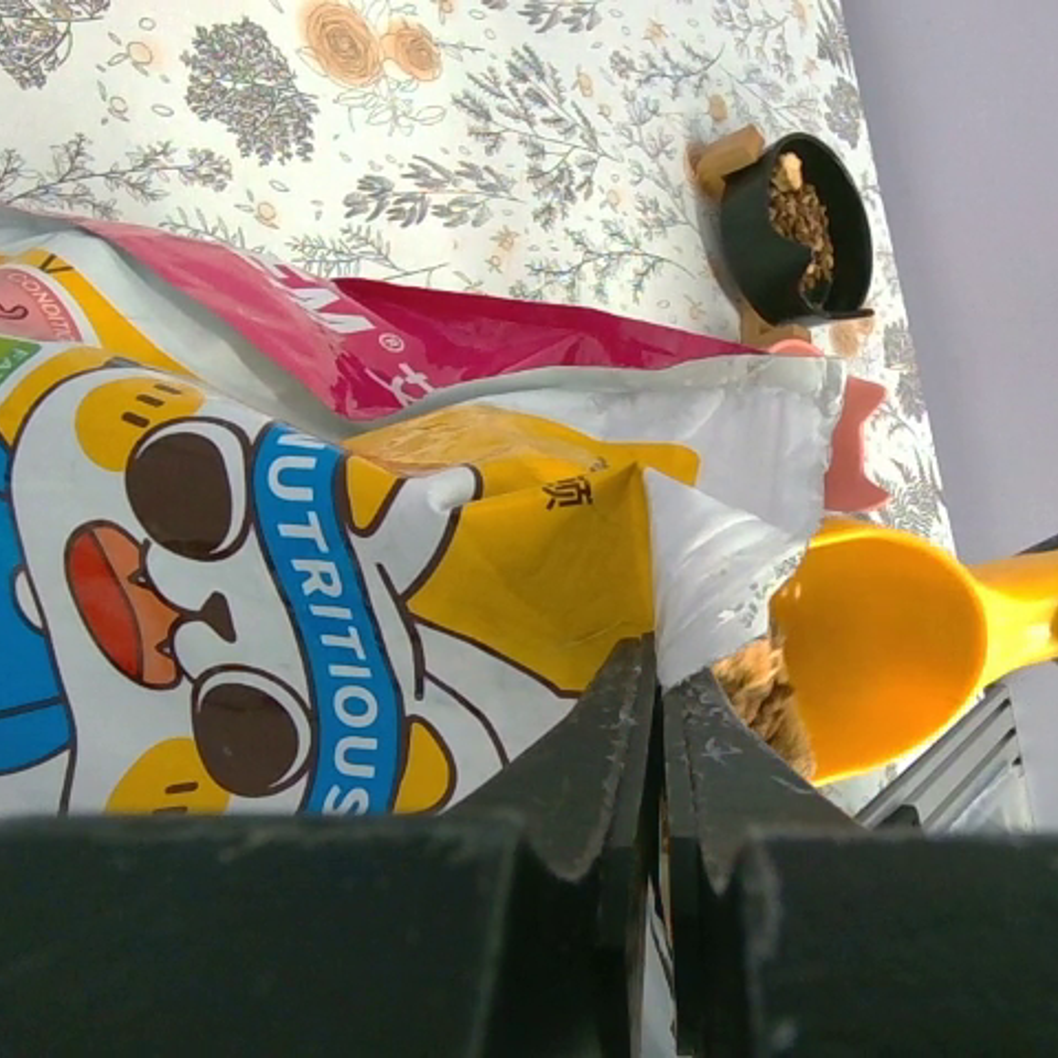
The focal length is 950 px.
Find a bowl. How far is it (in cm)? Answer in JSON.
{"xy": [787, 228], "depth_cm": 63.9}
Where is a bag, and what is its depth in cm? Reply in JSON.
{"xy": [173, 530], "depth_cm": 16.6}
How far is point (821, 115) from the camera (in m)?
0.76
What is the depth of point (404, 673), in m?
0.16
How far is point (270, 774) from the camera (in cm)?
16.3
